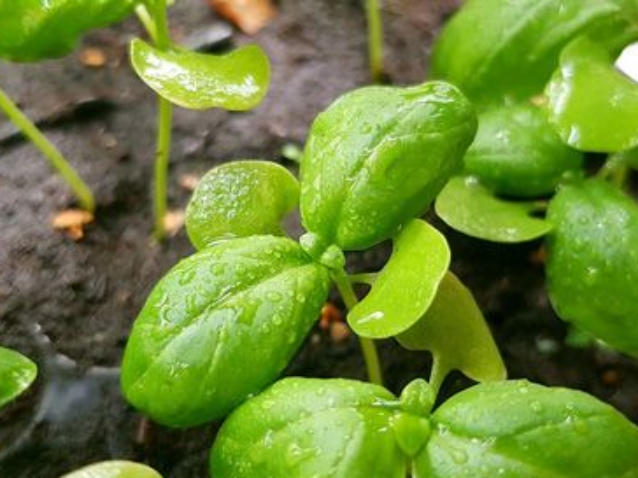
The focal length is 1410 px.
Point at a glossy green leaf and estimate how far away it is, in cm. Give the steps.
Position in the image: (221, 328)
Edge pixels: (134, 405), (305, 254)
Size in pixels = sqrt((305 - 134)**2 + (405 - 254)**2) = 228 px
True size ~ 2.3 cm
Distance = focal length * true size / size in pixels = 1410 * 2.3 / 228 = 14.2 cm
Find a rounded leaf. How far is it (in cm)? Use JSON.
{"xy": [535, 443], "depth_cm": 13.5}
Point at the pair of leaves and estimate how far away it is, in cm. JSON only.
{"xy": [435, 445], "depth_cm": 13.8}
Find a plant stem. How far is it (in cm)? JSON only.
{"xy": [32, 132], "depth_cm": 17.5}
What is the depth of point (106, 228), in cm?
19.0
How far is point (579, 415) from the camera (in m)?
0.137
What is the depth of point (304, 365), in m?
0.180
